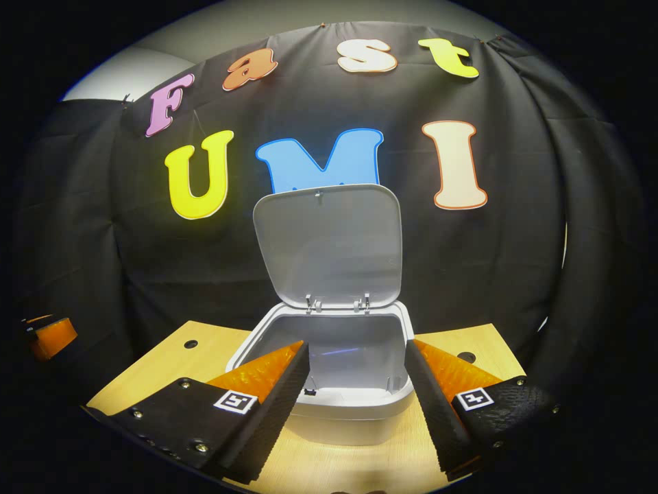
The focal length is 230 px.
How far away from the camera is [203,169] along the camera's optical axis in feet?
1.872

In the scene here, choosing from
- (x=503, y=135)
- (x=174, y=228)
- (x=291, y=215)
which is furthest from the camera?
(x=174, y=228)

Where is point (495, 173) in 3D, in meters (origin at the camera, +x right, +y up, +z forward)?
(0.470, 0.251, 0.463)

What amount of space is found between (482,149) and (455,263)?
1.305 ft

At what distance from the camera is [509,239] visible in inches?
19.44

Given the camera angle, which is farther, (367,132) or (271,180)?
(271,180)

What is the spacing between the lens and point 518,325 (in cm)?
52.9

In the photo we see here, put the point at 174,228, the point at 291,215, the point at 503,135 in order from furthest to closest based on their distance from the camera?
the point at 174,228, the point at 503,135, the point at 291,215

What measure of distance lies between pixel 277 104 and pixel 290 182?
289 millimetres

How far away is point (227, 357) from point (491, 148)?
102.5 cm

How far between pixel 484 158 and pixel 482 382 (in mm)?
649

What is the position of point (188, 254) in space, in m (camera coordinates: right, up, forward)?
(-0.490, -0.027, 0.647)

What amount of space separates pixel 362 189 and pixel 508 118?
0.664 metres

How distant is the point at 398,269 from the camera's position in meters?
0.284

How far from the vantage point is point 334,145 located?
0.519 m

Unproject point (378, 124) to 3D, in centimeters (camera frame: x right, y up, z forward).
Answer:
(11.7, 37.2, 49.0)

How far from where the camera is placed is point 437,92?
1.408 ft

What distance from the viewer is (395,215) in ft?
0.844

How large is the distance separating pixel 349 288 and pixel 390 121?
1.639ft

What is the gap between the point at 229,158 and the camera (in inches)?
21.99

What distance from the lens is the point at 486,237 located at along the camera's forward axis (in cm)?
51.5

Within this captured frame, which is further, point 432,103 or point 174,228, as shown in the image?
point 174,228

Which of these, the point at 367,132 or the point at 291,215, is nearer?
the point at 291,215
